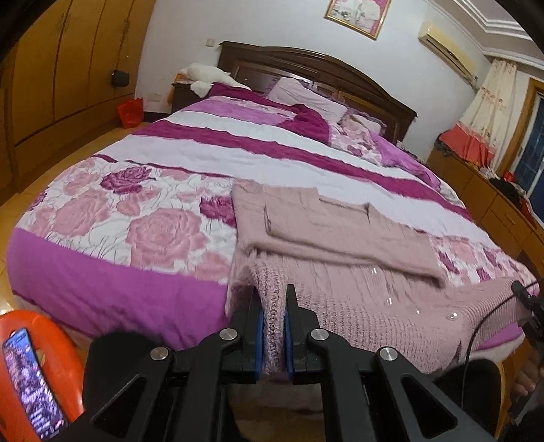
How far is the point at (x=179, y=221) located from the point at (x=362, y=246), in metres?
~0.311 m
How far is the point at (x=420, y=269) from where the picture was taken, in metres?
It's about 0.359 m away.
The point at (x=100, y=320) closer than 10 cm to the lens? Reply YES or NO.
NO
